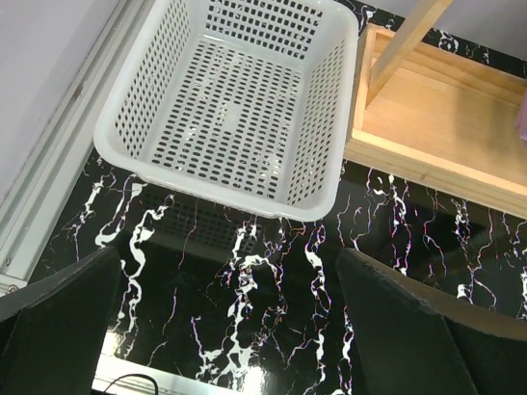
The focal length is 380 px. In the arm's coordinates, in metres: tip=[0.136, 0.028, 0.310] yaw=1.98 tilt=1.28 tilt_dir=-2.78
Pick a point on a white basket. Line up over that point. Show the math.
White basket: pixel (227, 107)
Spot straight below the gripper: (186, 331)
Offset right in the picture ~ 0.041 m
Offset up in the picture ~ 0.315 m
Picture right, in the arm's axes = (cos(yaw), sin(yaw)) = (cos(1.98), sin(1.98)) = (-0.398, 0.917)
Picture up, in the arm's axes = (-sin(yaw), cos(yaw)) = (-0.917, -0.398)
Move = offset right * picture right + offset up * picture up = 0.041 * (-0.398, 0.917) + 0.315 * (-0.917, -0.398) = (-0.305, -0.088) m
New position = tip + move = (0.136, 0.028) + (-0.305, -0.088) = (-0.169, -0.060) m
Distance to move = sqrt((-0.305)**2 + (-0.088)**2) = 0.317 m
Lined up to begin with (within 0.02 m)? 0.317 >= 0.02, so no
